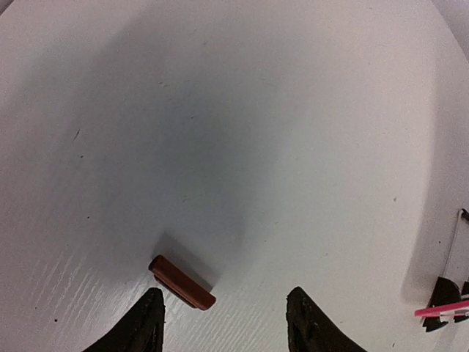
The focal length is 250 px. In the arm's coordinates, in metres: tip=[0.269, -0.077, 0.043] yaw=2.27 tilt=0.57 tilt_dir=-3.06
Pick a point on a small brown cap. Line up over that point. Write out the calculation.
Small brown cap: at (182, 281)
Where the gripper would land: (201, 261)
Offset right in the picture ≈ -0.013 m
Offset up in the picture ≈ -0.010 m
Picture right, in the arm's axes = (cos(yaw), sin(yaw)) = (cos(2.27), sin(2.27)) = (-0.644, 0.765)
Picture up, in the arm's axes = (-sin(yaw), cos(yaw)) = (-0.765, -0.644)
Move = offset right * picture right + offset up * picture up = -0.013 * (-0.644, 0.765) + (-0.010) * (-0.765, -0.644) = (0.016, -0.004) m
Target = tip + move = (0.269, -0.077) + (0.016, -0.004) = (0.285, -0.081) m
Distance to move = sqrt(0.016^2 + (-0.004)^2) = 0.016 m
Already lined up (within 0.02 m)? 0.016 < 0.02, so yes
